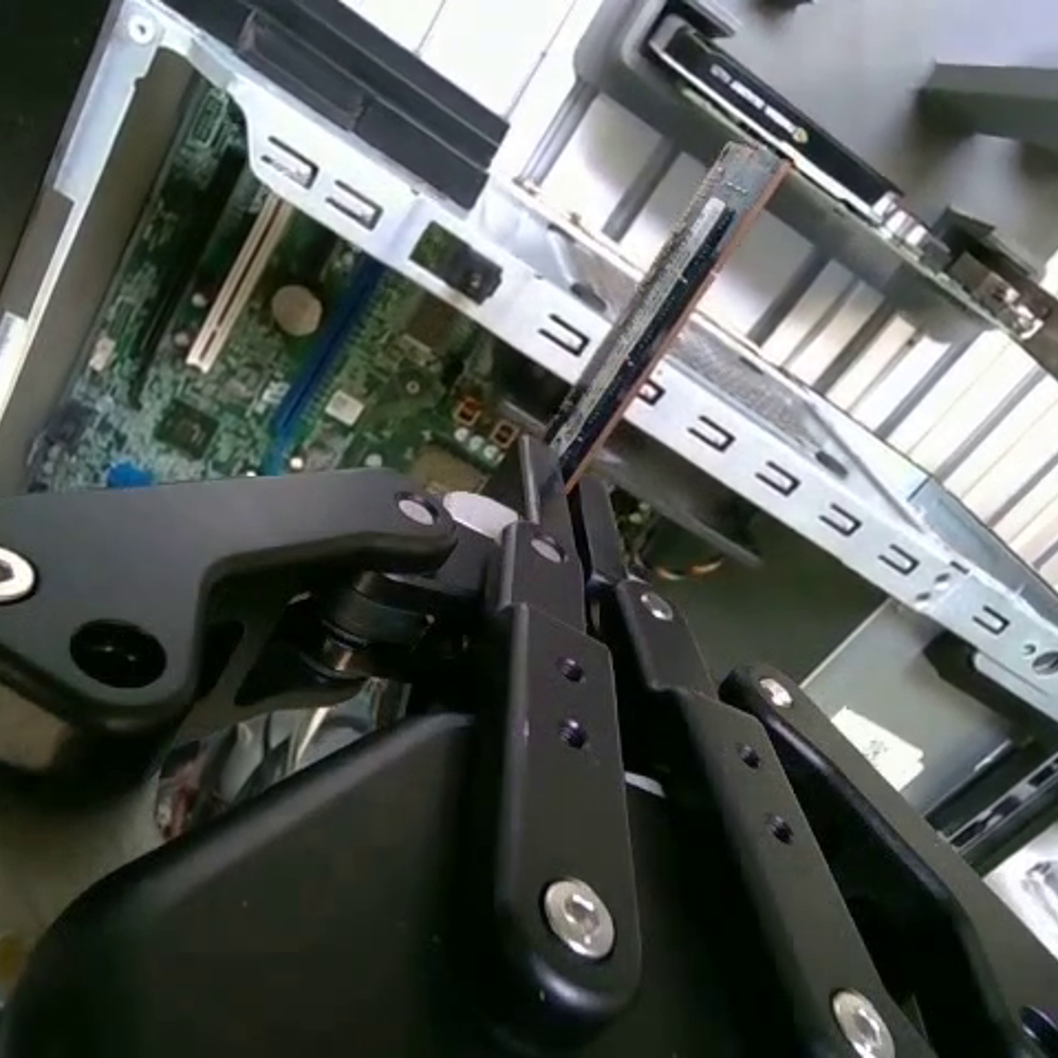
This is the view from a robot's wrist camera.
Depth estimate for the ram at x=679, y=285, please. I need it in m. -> about 0.135 metres
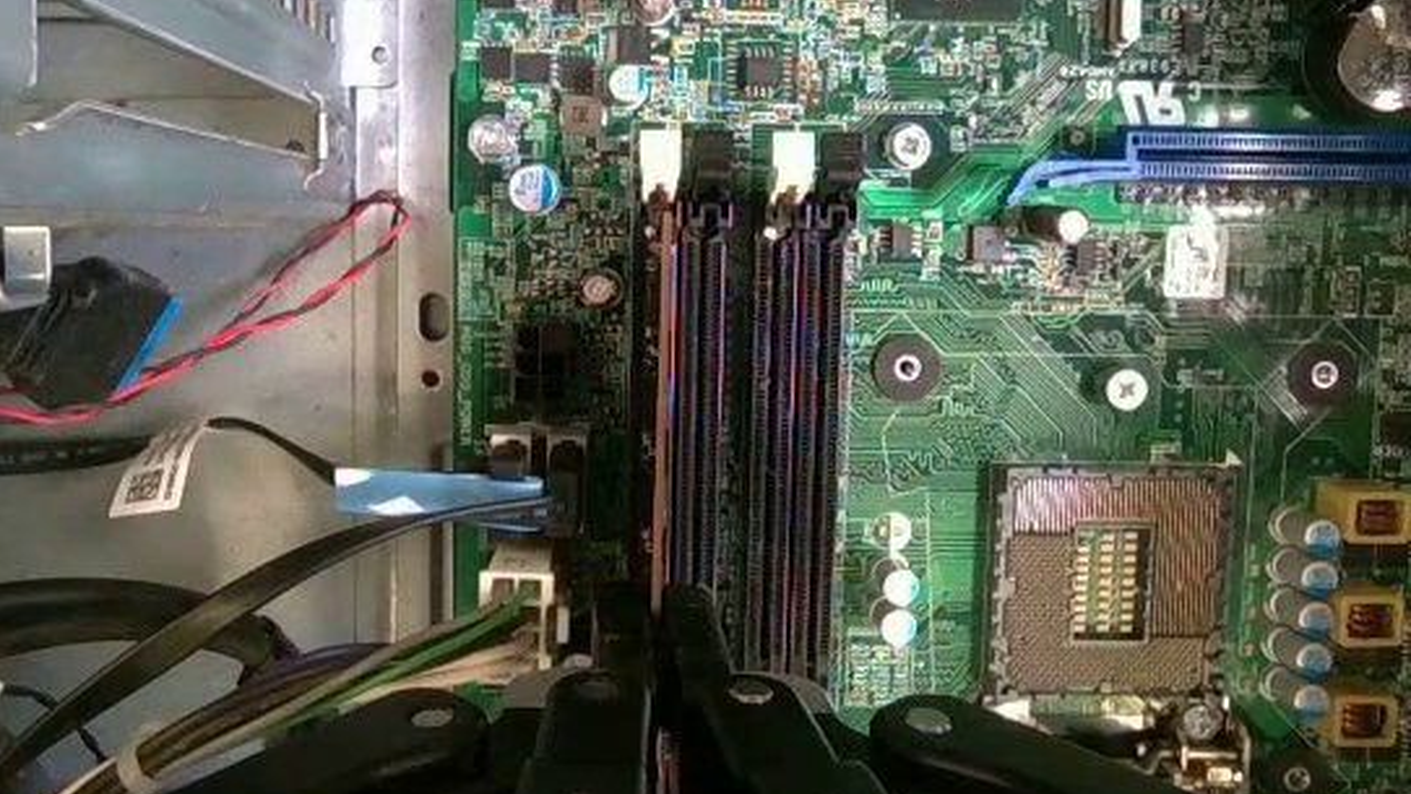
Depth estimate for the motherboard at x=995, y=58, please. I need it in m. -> about 0.178 metres
